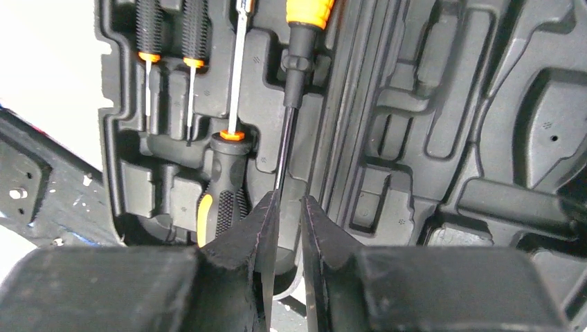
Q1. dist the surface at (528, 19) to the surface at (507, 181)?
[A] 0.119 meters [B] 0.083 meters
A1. B

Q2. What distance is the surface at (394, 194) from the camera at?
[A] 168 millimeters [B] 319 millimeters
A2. A

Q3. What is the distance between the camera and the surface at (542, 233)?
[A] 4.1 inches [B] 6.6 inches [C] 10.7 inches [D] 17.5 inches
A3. B

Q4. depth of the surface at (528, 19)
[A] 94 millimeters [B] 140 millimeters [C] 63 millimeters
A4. B

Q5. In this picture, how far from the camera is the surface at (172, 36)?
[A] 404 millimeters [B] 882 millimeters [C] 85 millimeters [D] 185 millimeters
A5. D

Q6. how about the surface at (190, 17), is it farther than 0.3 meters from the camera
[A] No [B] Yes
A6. A

